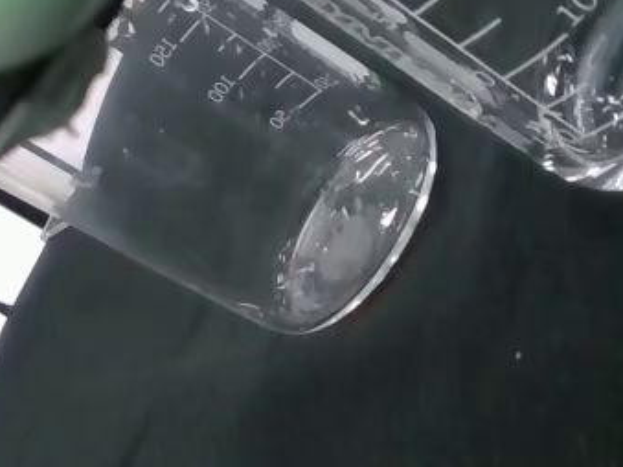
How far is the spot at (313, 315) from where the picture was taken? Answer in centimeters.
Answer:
Roughly 25.3 centimeters
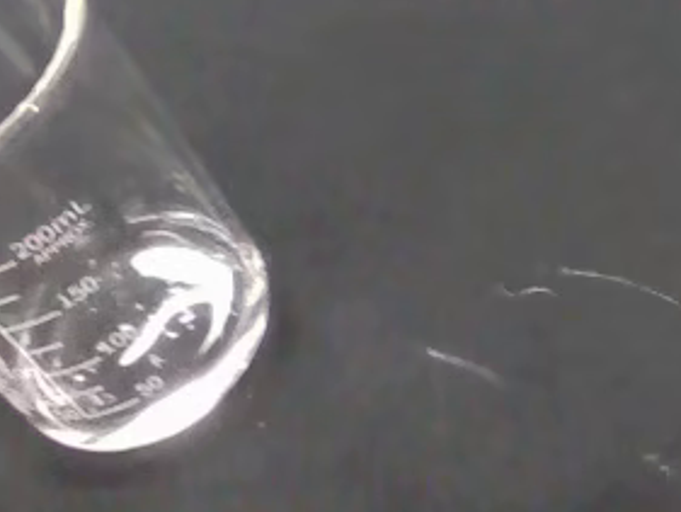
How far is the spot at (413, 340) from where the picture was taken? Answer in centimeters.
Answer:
Roughly 32.2 centimeters
